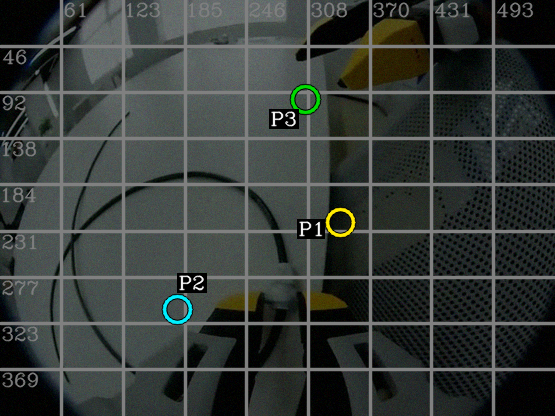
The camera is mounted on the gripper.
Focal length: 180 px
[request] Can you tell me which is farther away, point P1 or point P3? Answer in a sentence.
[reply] The farther one is point P3.
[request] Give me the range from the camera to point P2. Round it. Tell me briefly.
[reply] Depth: 11 centimeters.
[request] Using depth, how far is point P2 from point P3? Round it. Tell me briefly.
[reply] Somewhere around 35 centimeters.
